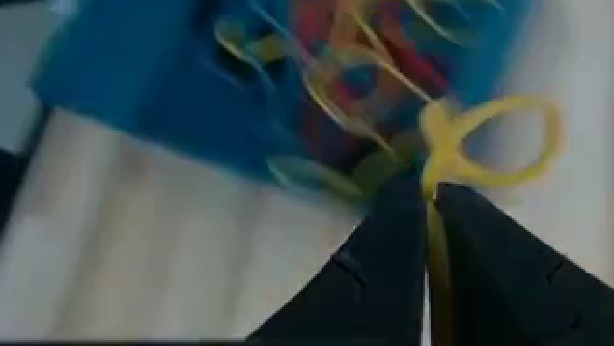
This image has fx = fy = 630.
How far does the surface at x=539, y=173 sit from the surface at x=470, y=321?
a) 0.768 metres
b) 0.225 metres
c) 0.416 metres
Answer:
b)
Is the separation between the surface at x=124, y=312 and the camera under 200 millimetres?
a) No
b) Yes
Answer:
a)
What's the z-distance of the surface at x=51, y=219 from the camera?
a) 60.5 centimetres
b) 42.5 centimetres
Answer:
b)
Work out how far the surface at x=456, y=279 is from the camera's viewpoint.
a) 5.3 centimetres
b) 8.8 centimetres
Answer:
b)
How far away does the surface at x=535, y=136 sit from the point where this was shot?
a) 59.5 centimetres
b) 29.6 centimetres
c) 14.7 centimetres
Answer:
b)
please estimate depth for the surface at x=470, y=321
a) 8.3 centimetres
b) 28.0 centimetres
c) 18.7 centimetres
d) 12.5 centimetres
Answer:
a)
